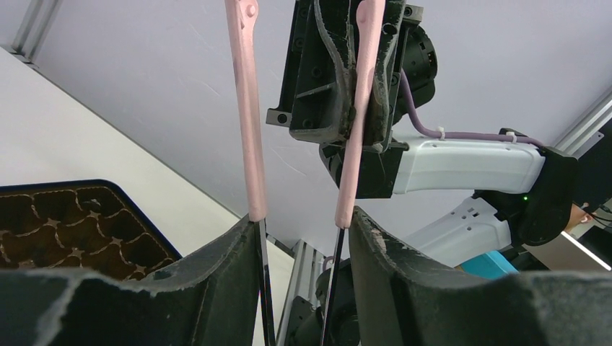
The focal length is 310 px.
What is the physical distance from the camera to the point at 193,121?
2.273 ft

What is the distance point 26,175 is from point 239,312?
46.6cm

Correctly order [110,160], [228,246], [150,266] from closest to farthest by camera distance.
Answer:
[228,246] < [150,266] < [110,160]

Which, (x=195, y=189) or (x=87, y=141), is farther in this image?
(x=195, y=189)

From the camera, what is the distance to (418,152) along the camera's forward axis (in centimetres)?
31.0

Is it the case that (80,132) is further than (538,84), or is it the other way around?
(538,84)

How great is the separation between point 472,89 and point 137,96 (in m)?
0.717

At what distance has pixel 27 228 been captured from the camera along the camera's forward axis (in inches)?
11.62

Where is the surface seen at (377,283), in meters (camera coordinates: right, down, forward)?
(0.018, 0.029, 0.084)

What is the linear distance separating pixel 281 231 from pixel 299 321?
0.281 metres

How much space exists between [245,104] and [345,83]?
1.62 inches

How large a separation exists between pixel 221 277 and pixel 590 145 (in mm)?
983

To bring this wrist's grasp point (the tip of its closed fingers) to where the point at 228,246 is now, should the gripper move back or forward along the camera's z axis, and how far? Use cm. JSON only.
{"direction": "back", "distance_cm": 5.4}

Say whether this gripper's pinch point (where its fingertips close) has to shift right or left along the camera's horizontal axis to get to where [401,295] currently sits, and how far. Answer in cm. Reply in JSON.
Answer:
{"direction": "right", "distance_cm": 2.0}

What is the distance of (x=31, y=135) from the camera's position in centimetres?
46.0

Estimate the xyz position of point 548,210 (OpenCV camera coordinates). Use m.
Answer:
(0.278, 0.042, 0.361)

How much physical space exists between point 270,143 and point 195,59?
236 millimetres

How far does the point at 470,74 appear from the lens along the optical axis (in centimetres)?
62.9

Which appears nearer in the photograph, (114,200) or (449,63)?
(114,200)

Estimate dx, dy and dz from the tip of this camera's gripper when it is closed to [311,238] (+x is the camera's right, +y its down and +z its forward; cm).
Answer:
(0.3, 13.9, 60.9)

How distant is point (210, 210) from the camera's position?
60.9 cm

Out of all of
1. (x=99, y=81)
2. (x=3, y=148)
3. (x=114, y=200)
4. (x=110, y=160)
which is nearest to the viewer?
(x=114, y=200)

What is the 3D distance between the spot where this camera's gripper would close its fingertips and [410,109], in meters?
0.194

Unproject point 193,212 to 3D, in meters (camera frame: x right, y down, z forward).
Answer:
(-0.214, 0.069, 0.565)

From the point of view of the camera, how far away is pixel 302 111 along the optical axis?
0.181 m

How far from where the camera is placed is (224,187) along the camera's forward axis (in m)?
0.730

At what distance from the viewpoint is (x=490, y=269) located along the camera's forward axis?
0.683m
